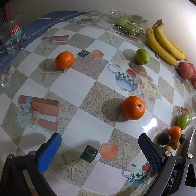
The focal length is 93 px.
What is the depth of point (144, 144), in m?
0.09
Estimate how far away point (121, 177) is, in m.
0.12
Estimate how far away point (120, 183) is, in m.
0.12
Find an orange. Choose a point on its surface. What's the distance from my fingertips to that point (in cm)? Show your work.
Where the fingertips would meet: at (99, 130), depth ≈ 13.1 cm
Orange: at (133, 108), depth ≈ 13.1 cm
Ahead = object depth - fingertip depth = 13.1 - 13.1 = 0.0 cm
Right of the fingertips ≈ 5.2 cm
Down from the fingertips ≈ -3.2 cm
Total distance = √(ahead² + right² + down²) = √(0.0² + 5.2² + (-3.2)²) = 6.1 cm
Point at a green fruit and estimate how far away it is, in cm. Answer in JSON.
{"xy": [142, 56], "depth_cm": 18.1}
